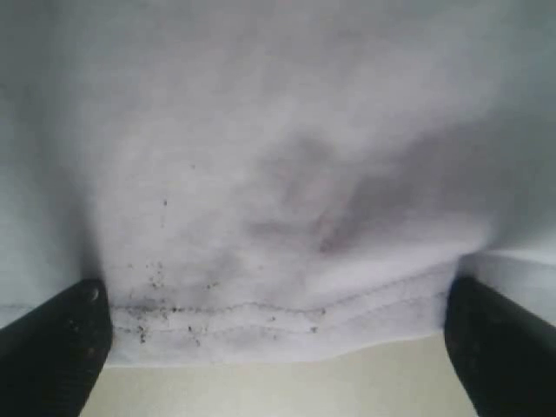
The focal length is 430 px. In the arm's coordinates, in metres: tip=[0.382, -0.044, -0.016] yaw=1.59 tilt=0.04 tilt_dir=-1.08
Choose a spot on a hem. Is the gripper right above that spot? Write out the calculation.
Hem: pixel (261, 317)
Where the gripper would land: (282, 313)
Offset right in the picture ≈ -0.006 m
Offset up in the picture ≈ 0.000 m
Picture right, in the arm's axes = (cos(yaw), sin(yaw)) = (cos(1.59), sin(1.59)) = (-0.019, 1.000)
Picture up, in the arm's axes = (-sin(yaw), cos(yaw)) = (-1.000, -0.019)
Move = offset right × picture right + offset up × picture up = -0.006 × (-0.019, 1.000) + 0.000 × (-1.000, -0.019) = (0.000, -0.006) m
Goal = tip + move = (0.382, -0.044) + (0.000, -0.006) = (0.382, -0.050) m
Distance to move = √(0.000² + (-0.006)²) = 0.006 m
Lined up (within 0.02 m)? 0.006 < 0.02, so yes
